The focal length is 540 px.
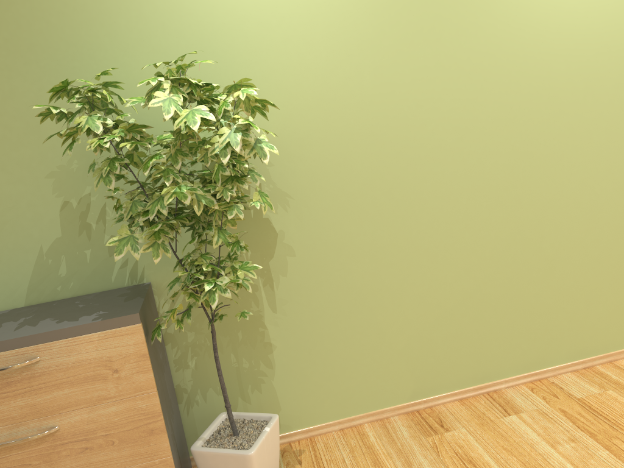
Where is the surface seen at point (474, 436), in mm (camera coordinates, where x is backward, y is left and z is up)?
(-2590, -778, -971)

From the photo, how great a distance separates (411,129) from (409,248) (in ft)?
1.94

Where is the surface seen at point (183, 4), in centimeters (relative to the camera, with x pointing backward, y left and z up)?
(-234, 56, 99)

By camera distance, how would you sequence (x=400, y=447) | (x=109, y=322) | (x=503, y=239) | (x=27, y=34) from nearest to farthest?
(x=109, y=322) → (x=27, y=34) → (x=400, y=447) → (x=503, y=239)

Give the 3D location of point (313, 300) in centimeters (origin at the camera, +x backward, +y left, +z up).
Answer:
(-268, -1, -33)

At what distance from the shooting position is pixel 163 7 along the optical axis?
7.64 ft

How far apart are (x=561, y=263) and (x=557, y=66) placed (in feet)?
3.37

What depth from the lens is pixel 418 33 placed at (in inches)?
101

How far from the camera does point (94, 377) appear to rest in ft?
6.77

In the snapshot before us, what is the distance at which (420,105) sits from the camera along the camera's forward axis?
2619 mm

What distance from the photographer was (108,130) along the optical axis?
2.13 m

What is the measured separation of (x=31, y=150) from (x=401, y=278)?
5.96 ft

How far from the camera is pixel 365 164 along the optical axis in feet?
8.58

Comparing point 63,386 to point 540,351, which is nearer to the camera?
point 63,386

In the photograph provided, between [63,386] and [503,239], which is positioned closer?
[63,386]

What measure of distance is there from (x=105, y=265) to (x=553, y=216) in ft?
7.43

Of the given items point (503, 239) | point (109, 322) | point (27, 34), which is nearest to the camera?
point (109, 322)

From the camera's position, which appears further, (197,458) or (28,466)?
(197,458)

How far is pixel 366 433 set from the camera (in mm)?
2750

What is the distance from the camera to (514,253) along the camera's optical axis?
2.85 meters

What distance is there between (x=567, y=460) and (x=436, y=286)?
96 centimetres

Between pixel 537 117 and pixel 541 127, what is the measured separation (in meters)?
0.05

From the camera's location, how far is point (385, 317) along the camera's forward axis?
2.78 meters
